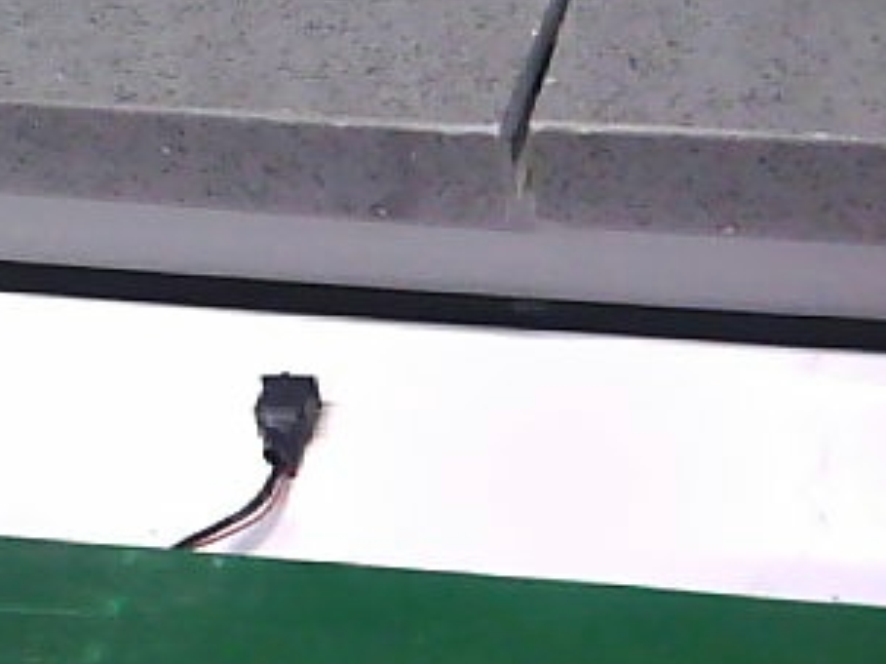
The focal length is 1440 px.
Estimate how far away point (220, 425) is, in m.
0.526
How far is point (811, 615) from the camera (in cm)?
36.2
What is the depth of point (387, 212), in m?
0.509
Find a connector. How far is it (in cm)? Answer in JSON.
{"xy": [290, 396], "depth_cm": 51.1}
